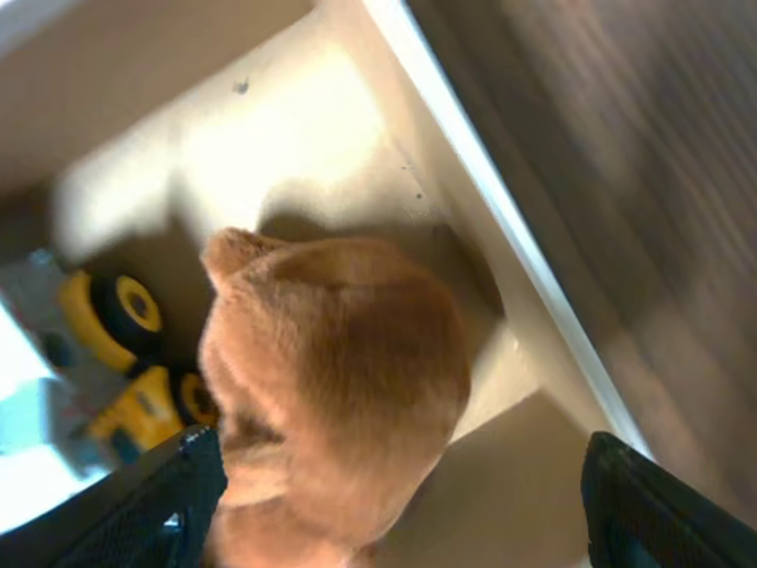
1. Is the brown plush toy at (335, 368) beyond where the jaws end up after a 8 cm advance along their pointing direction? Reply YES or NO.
NO
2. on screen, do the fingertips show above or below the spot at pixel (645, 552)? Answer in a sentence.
The fingertips appear above the spot at pixel (645, 552) in the photo.
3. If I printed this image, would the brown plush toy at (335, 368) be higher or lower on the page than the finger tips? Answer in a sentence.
In the image, the brown plush toy at (335, 368) appears higher than the finger tips.
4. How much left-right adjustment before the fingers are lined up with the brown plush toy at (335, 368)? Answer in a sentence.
It's 1.6 cm to the left.
